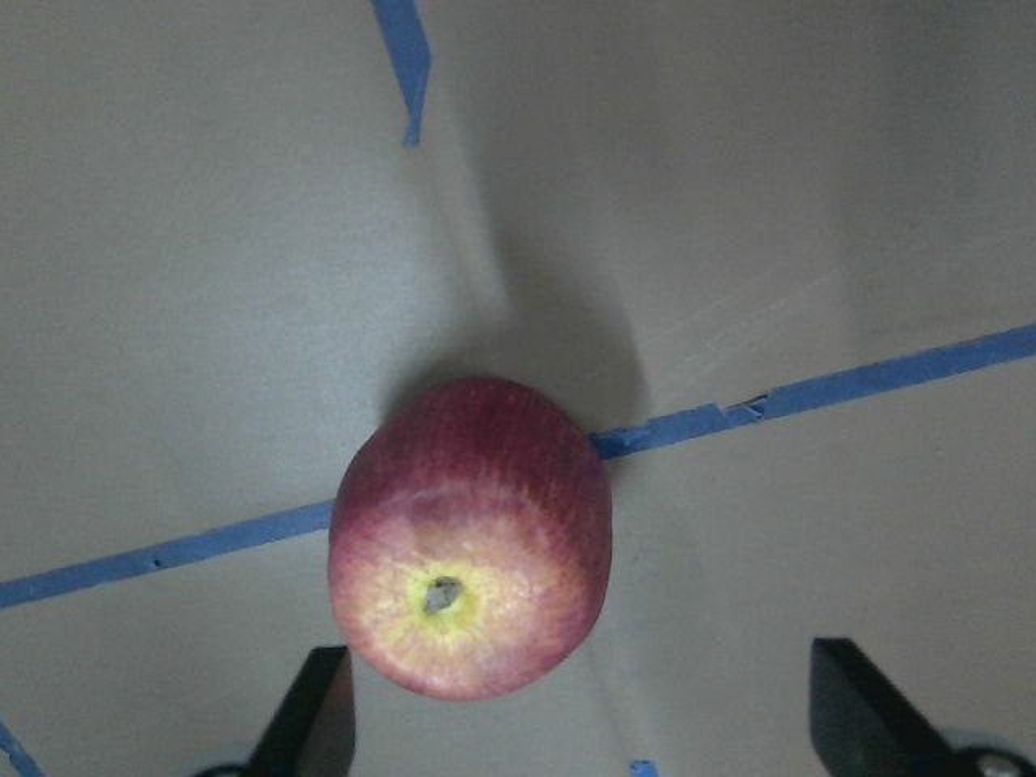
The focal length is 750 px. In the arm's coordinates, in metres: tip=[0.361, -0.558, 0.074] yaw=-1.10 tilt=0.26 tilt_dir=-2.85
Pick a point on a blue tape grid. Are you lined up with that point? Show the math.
Blue tape grid: pixel (400, 55)
Spot straight below the gripper: (575, 617)
Offset right in the image ≈ -0.041 m
Offset up in the image ≈ 0.122 m
Image right, in the arm's axes = (cos(yaw), sin(yaw)) = (cos(-1.10), sin(-1.10)) = (0.454, -0.891)
Image up, in the arm's axes = (-sin(yaw), cos(yaw)) = (0.891, 0.454)
Move = offset right × image right + offset up × image up = -0.041 × (0.454, -0.891) + 0.122 × (0.891, 0.454) = (0.090, 0.092) m
New position = tip + move = (0.361, -0.558) + (0.090, 0.092) = (0.451, -0.466) m
Length of the move = √(0.090² + 0.092²) = 0.129 m
Lined up (within 0.02 m)? 0.129 ≥ 0.02, so no
